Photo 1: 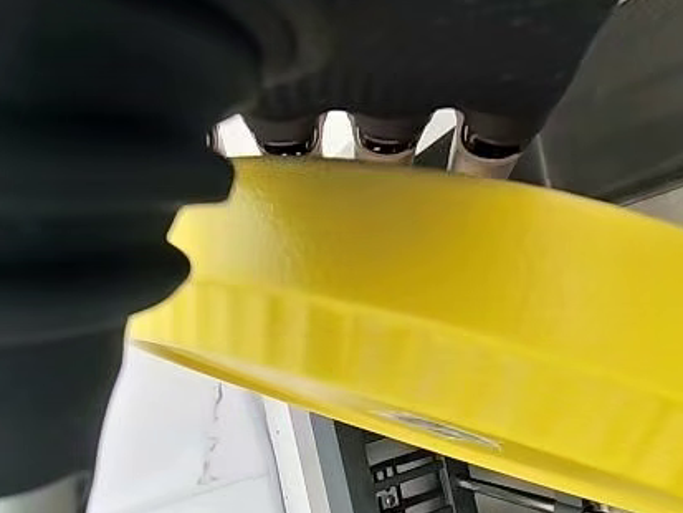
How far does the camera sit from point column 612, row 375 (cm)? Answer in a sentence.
Its depth is about 6.9 centimeters.
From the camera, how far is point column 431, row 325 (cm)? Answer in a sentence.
The depth is 7.6 centimeters.
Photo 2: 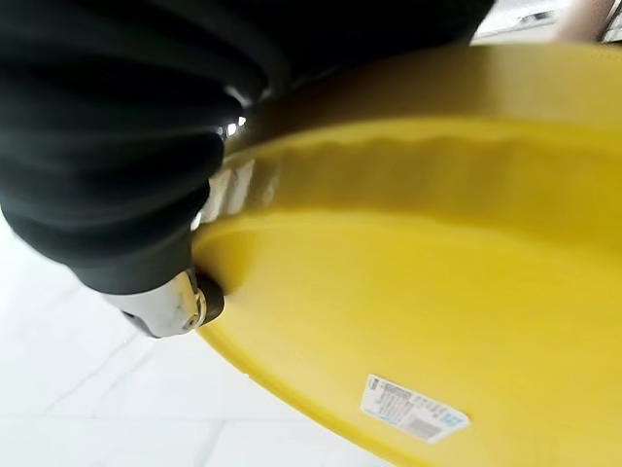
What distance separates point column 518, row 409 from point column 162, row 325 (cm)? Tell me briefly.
Best guess: 13.8 centimeters.
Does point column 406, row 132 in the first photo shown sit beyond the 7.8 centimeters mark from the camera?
Yes
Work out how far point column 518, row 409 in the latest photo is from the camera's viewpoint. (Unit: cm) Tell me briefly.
Close to 12.1 centimeters.
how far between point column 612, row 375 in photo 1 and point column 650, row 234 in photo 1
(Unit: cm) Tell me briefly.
Close to 2.1 centimeters.
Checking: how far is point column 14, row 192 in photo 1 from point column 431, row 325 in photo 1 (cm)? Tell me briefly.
Around 5.4 centimeters.
